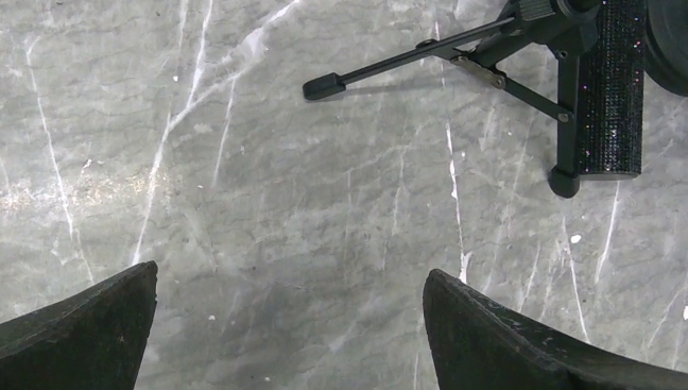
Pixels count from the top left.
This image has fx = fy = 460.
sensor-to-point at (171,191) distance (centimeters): 23
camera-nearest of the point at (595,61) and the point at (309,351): point at (309,351)
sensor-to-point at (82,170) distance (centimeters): 22
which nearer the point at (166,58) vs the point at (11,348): point at (11,348)
